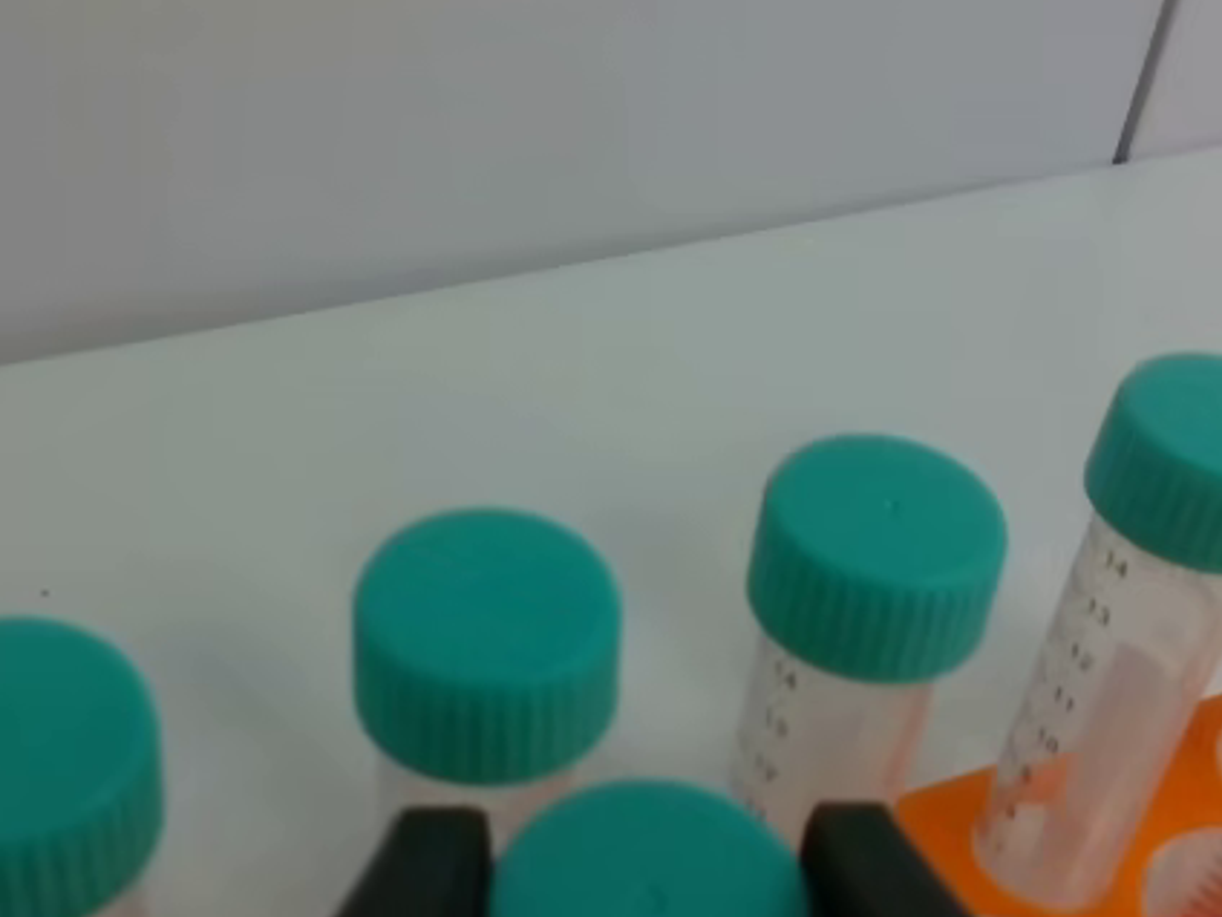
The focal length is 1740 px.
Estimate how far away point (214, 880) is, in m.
0.268
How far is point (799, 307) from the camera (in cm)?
40.3
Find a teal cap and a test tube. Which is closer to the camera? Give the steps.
Teal cap: at (1, 742), depth ≈ 12.5 cm
Test tube: at (880, 534), depth ≈ 14.8 cm
Comparison: 12.5 < 14.8
Closer: teal cap
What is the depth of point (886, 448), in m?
0.157
